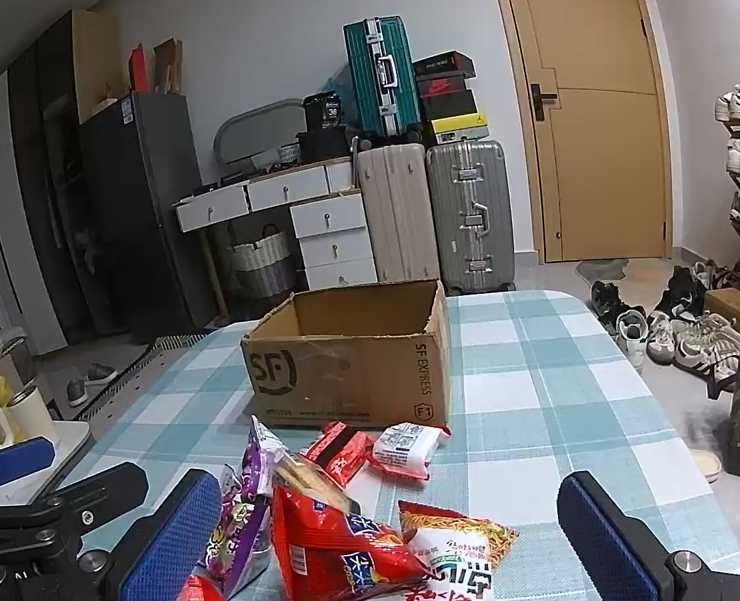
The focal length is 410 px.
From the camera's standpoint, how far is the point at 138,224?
2.19m

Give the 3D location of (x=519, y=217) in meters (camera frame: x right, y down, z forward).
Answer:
(1.083, -0.638, 2.846)

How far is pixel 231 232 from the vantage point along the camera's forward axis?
2497 mm

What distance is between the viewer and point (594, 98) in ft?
7.87

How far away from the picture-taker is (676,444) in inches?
11.76

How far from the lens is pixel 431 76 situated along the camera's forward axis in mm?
2367

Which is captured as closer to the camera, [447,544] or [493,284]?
[447,544]

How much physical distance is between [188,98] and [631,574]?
3162mm

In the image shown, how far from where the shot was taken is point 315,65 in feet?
7.93

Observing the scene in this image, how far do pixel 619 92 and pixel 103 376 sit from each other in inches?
154.87

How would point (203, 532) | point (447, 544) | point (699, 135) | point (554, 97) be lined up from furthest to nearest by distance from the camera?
point (554, 97), point (699, 135), point (447, 544), point (203, 532)

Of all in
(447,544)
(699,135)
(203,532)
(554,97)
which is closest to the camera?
(203,532)

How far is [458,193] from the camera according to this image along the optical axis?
2.33m

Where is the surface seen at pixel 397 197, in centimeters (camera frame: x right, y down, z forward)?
(15.7, -61.0, 236.1)

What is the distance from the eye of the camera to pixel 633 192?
2526 millimetres

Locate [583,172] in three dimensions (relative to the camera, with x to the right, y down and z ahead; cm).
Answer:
(152.7, -99.0, 261.6)

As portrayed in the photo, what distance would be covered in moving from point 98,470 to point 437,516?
45.8 cm

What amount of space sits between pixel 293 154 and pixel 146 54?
1.46 m

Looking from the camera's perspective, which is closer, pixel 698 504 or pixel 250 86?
pixel 698 504

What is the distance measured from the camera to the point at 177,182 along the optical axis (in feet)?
7.57

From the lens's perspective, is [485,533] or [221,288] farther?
[221,288]

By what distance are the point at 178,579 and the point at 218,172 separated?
2889mm

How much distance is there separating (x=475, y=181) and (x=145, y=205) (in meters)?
1.94
